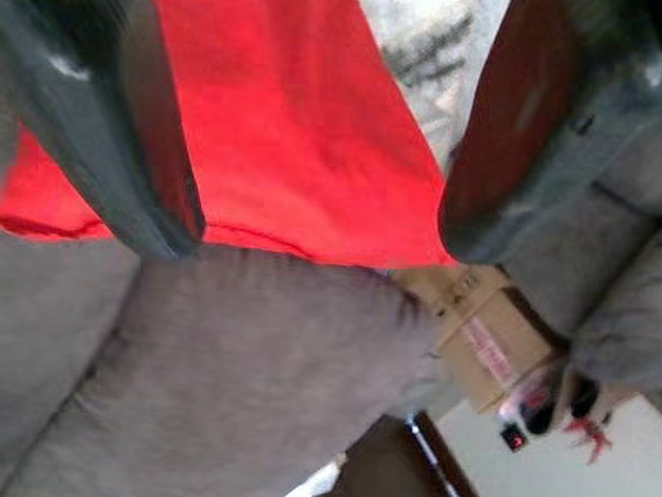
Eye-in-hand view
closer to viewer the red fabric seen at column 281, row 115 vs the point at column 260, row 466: the red fabric seen at column 281, row 115
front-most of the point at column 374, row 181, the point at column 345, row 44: the point at column 374, row 181
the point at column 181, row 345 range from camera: 39 cm
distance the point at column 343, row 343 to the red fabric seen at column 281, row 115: 18 cm
